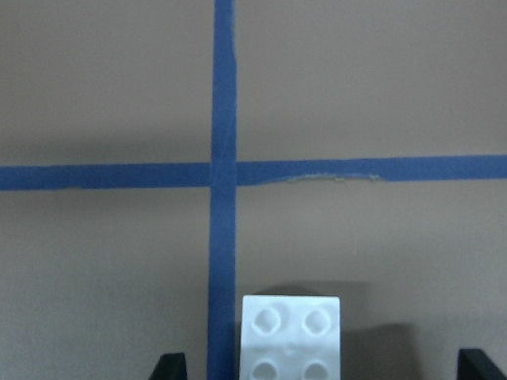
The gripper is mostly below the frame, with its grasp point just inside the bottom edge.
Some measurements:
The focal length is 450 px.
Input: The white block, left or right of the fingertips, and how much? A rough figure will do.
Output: Left: 1 centimetre
